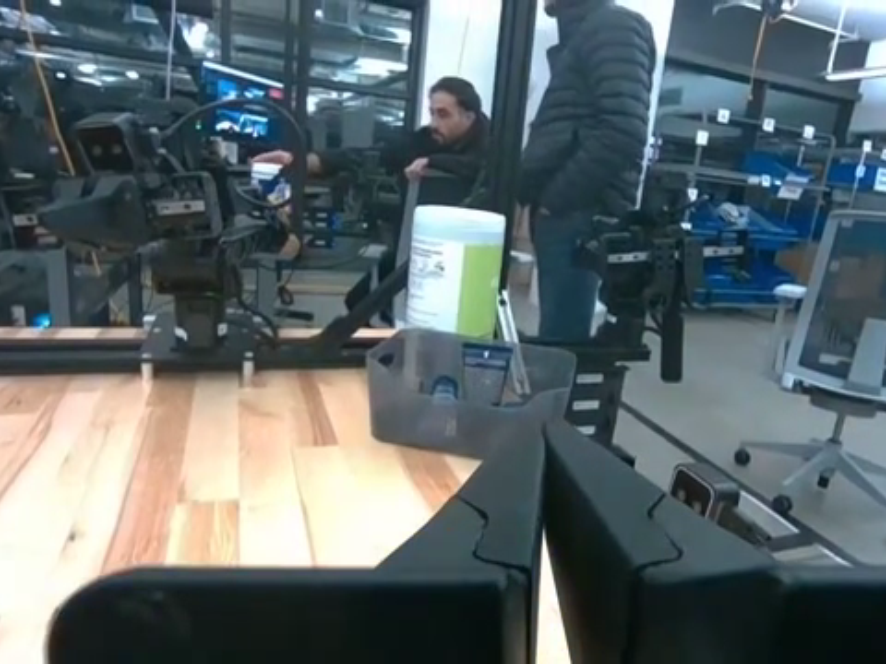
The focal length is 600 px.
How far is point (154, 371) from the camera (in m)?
0.690
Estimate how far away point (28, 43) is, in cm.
378.2
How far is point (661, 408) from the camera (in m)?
3.113
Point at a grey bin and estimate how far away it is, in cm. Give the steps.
Pixel: (460, 426)
Opposite edges: (368, 383), (566, 410)
Span in the image = √((566 − 368)² + (410 − 383)²) = 200 px
Actual span ≈ 18.9 cm
Distance from the camera = focal length × actual span ÷ span in the image = 600 × 18.9 ÷ 200 = 56.7 cm
